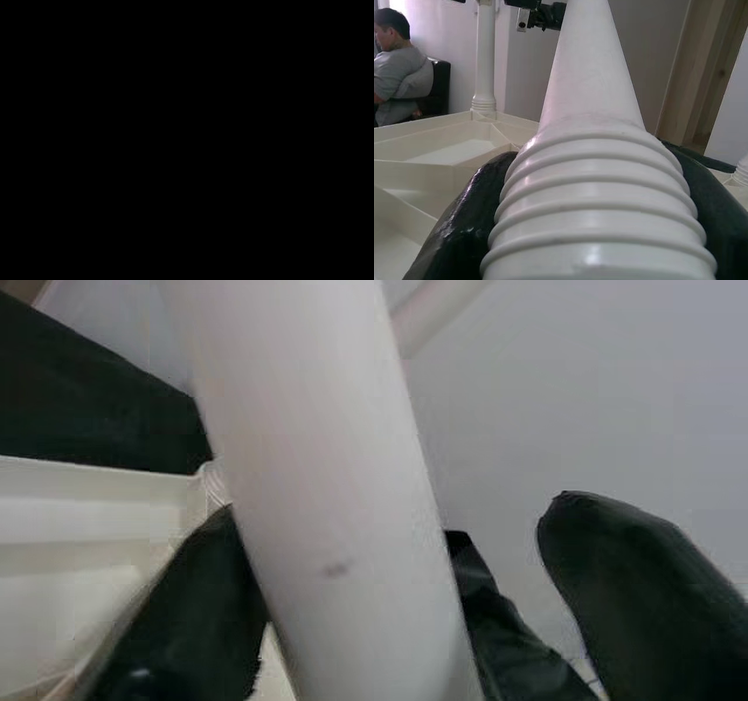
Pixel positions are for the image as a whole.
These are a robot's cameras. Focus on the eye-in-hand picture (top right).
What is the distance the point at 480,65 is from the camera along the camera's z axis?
537 millimetres

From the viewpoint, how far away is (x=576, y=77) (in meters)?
0.074

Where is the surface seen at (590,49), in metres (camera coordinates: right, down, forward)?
(0.010, -0.031, 0.083)

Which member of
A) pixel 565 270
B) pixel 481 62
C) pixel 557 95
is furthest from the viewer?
pixel 481 62

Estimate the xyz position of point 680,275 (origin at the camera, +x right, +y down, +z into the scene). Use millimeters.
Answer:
(25, 28, 52)

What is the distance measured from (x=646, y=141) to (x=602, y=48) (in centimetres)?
4.0

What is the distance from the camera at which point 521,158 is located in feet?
0.210

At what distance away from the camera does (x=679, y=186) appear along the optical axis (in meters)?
0.063

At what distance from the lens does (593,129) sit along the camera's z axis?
0.199 ft

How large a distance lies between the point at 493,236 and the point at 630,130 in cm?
4.3

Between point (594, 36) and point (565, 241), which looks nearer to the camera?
point (565, 241)

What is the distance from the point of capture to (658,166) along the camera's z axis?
0.061 m

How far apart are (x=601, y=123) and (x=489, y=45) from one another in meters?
0.535

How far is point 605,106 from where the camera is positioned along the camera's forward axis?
0.066 m

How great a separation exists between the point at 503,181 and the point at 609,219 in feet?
0.101

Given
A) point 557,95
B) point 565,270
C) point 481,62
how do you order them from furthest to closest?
1. point 481,62
2. point 557,95
3. point 565,270

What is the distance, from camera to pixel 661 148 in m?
0.064

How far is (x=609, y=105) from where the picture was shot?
0.218ft

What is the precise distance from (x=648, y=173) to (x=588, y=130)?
0.018m

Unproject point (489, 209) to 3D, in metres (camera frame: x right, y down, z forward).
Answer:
(-0.018, 0.018, 0.064)
